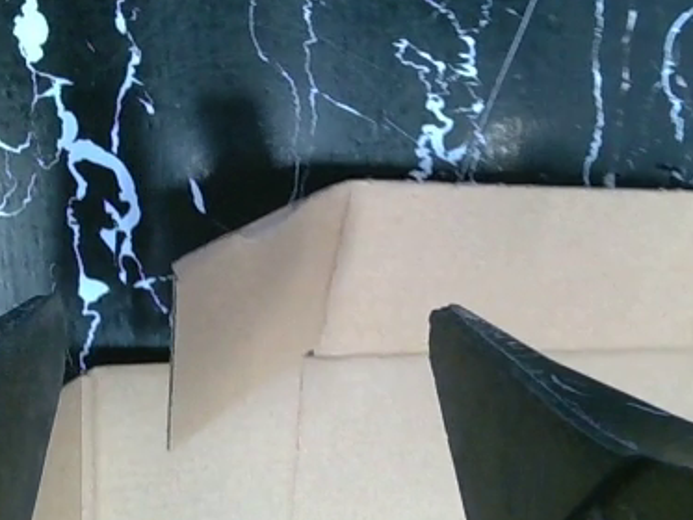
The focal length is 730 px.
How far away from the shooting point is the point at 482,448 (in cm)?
12.4

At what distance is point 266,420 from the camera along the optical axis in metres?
0.219

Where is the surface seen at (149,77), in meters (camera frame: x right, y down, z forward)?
(-0.053, -0.049, 0.187)

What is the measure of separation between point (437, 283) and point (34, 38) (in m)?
0.130

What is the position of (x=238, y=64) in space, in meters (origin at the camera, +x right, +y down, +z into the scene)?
(-0.029, -0.053, 0.194)

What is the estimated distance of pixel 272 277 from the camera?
0.174 metres

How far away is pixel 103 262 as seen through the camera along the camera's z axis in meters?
0.195

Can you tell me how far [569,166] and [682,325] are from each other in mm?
68

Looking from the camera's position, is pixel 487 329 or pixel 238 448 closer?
pixel 487 329

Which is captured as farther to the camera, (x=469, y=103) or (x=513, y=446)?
(x=469, y=103)

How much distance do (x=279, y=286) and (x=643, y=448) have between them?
10.9 centimetres

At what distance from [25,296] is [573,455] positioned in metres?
0.152

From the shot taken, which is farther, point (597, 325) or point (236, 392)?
point (597, 325)

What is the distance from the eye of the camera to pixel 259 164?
0.661 ft

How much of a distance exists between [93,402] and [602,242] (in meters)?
0.155

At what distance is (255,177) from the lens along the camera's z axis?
0.202 meters

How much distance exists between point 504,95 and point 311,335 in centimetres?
9.1

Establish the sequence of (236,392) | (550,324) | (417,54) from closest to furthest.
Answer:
(236,392), (417,54), (550,324)

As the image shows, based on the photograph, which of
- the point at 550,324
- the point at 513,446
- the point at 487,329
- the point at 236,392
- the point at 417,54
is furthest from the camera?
the point at 550,324

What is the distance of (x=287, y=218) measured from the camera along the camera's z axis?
0.550 ft

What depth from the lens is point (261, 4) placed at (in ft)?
0.629

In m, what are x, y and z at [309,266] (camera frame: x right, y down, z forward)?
(-0.010, 0.002, 0.187)

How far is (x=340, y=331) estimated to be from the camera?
21.5 centimetres
